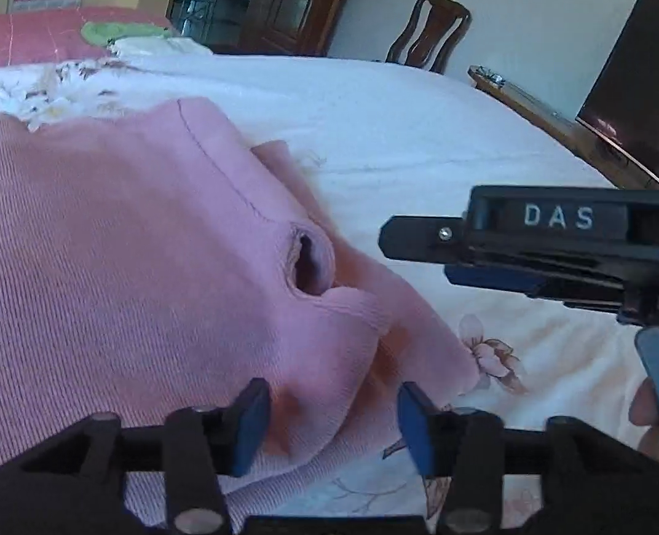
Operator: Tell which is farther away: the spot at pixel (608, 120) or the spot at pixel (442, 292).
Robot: The spot at pixel (608, 120)
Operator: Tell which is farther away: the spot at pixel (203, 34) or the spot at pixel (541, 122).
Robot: The spot at pixel (203, 34)
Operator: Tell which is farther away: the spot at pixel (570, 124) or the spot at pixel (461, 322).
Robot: The spot at pixel (570, 124)
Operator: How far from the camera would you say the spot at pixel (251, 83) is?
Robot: 45 centimeters
